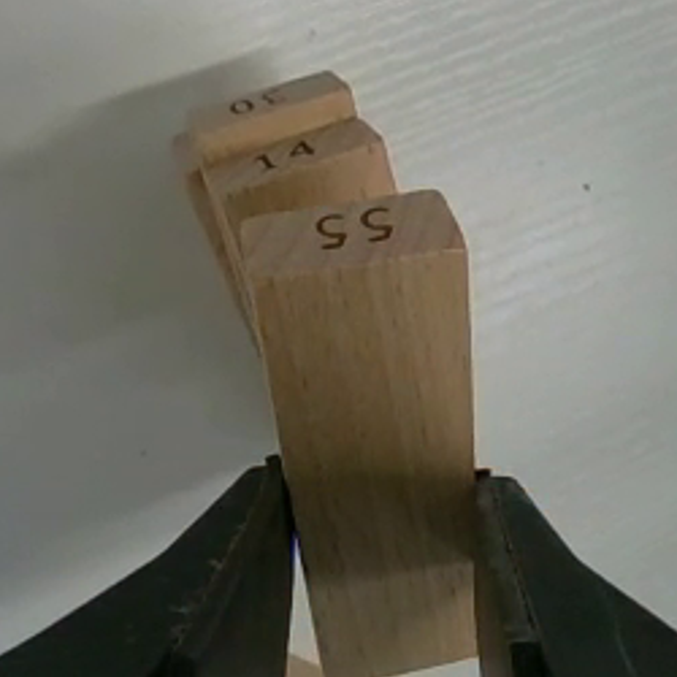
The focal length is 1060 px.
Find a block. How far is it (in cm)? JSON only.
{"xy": [356, 288], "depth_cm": 12.0}
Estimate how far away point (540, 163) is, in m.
0.22
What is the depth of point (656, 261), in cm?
24.1
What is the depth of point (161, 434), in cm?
22.0
